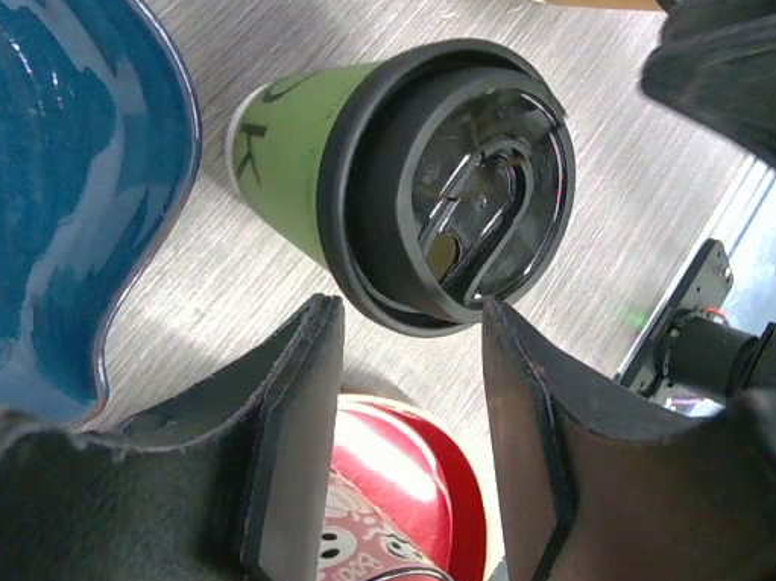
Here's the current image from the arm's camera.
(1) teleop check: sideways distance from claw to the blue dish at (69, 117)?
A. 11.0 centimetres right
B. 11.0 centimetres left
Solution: B
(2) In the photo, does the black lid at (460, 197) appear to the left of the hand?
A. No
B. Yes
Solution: A
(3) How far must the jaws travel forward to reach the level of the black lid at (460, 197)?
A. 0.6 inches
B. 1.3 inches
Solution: B
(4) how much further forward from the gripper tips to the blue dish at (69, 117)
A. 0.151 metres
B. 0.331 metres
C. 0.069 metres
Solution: C
